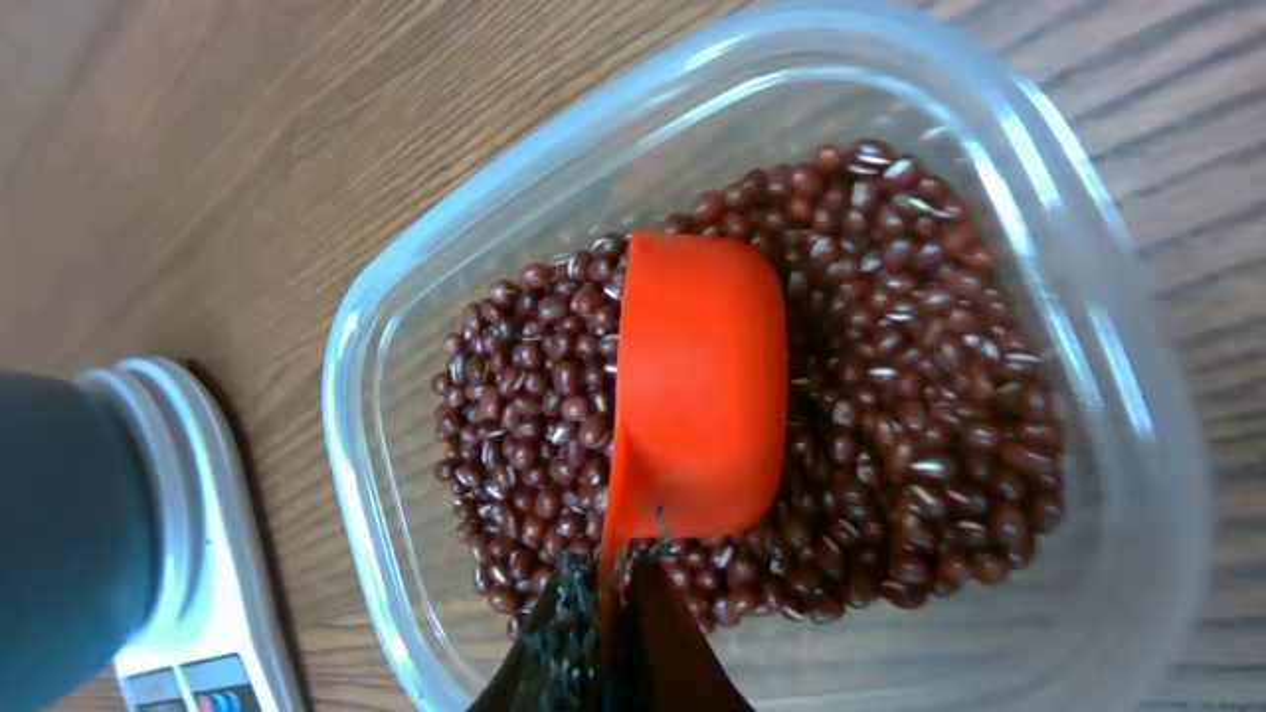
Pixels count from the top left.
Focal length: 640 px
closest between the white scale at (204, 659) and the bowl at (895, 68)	bowl
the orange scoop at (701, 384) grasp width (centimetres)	3
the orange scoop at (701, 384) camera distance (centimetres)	11
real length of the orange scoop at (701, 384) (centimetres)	6
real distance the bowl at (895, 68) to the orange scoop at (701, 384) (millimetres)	93
